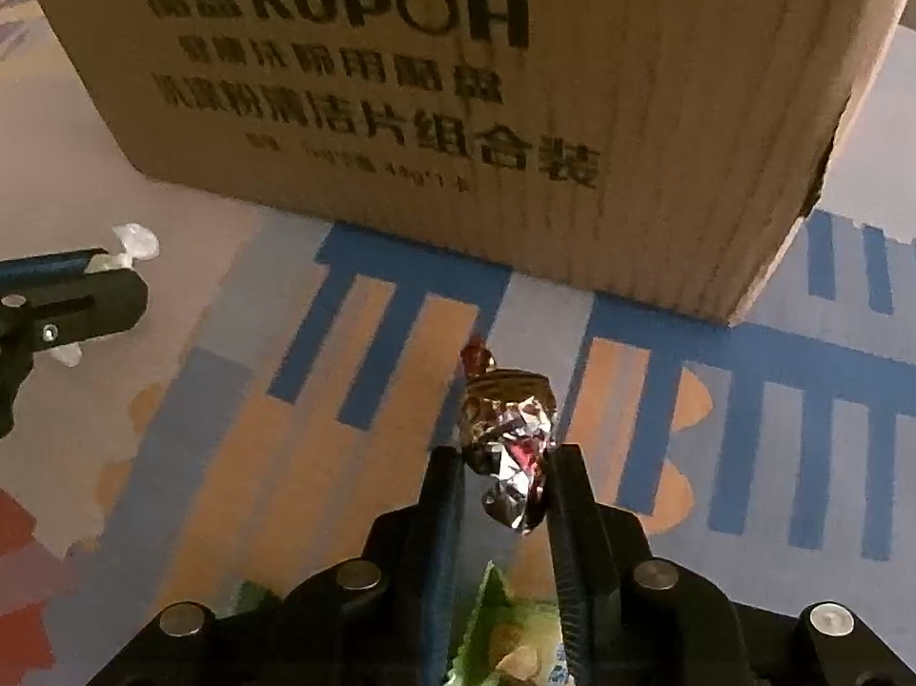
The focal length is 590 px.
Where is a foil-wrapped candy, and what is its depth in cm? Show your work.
Pixel: (508, 407)
Opposite edges: (460, 433), (552, 436)
Span in pixels = √((552 − 460)² + (436 − 433)²) = 92 px
Actual span ≈ 1.8 cm
Distance = focal length × actual span / span in pixels = 590 × 1.8 / 92 = 11.5 cm
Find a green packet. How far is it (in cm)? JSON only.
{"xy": [514, 639], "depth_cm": 10.8}
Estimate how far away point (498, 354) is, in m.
0.161
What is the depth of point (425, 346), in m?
0.163
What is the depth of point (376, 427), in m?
0.151
